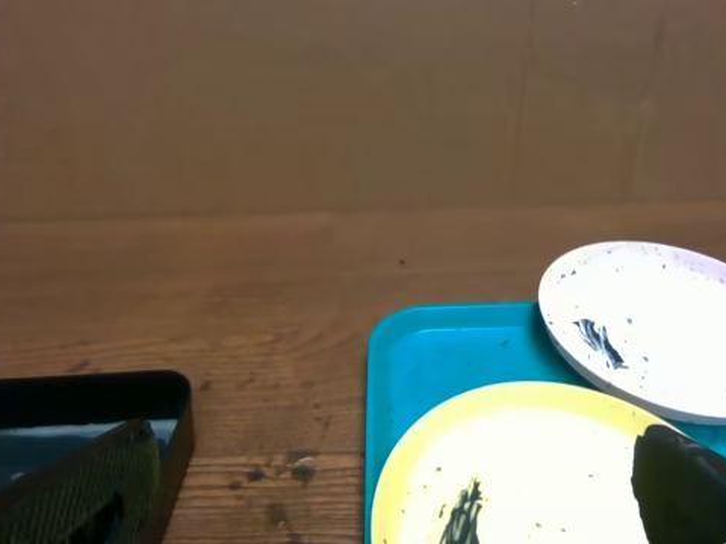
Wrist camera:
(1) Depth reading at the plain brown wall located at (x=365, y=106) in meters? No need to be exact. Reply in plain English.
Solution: Somewhere near 0.57 meters.
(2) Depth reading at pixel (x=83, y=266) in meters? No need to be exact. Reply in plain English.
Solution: Somewhere near 0.53 meters.
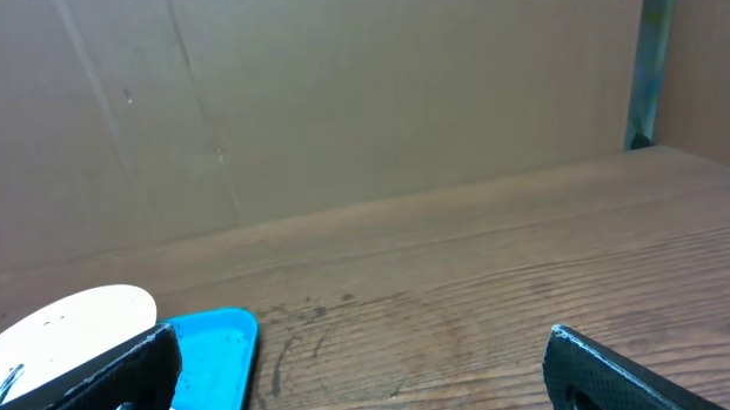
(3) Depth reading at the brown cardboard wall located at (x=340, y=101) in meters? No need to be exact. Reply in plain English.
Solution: Somewhere near 0.58 meters.
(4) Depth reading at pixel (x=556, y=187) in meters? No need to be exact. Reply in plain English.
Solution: Somewhere near 0.58 meters.
